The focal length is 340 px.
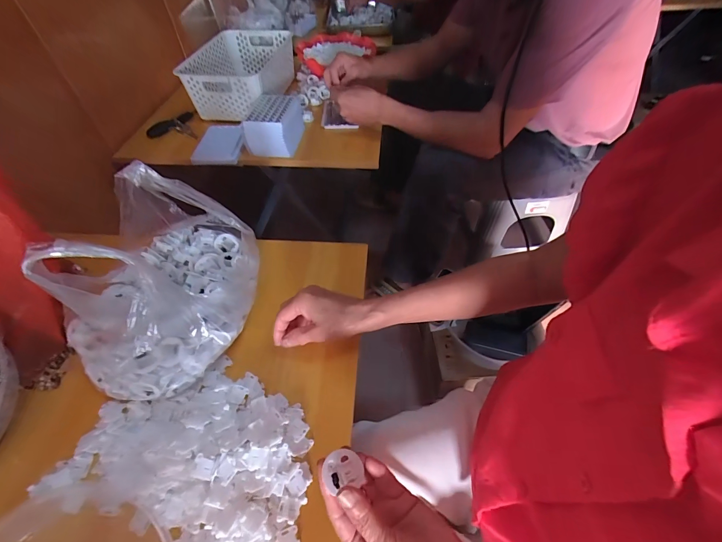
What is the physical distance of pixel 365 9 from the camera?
1.237 metres

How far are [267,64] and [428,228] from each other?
26.60 inches

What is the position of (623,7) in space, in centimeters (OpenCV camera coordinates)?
(43.6, -43.9, 55.8)

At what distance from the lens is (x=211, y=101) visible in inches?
31.23

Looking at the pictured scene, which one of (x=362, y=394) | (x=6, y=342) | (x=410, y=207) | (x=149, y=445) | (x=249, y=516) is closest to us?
(x=249, y=516)

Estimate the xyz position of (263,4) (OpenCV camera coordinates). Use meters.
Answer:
(-0.296, -0.806, 1.017)

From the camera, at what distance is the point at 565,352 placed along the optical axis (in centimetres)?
26.9

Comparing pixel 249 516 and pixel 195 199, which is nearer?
pixel 249 516

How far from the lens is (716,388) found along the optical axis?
0.505ft

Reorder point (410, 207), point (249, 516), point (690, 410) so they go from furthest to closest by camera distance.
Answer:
point (410, 207) > point (249, 516) > point (690, 410)

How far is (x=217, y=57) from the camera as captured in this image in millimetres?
907

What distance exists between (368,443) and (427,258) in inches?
23.16

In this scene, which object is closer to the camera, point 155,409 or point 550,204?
point 155,409

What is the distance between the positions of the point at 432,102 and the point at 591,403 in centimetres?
102.9

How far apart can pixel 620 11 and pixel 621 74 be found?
0.155 m

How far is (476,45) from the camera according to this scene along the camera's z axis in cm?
91.5

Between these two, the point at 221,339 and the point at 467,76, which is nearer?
the point at 221,339

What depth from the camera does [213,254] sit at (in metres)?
0.471

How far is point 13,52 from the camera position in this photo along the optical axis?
65.9cm

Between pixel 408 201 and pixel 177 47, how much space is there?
2.841 ft

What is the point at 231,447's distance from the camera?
35.2cm

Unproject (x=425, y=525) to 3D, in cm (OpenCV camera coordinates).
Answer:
(5.1, 19.9, 26.4)

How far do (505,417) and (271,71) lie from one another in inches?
41.38
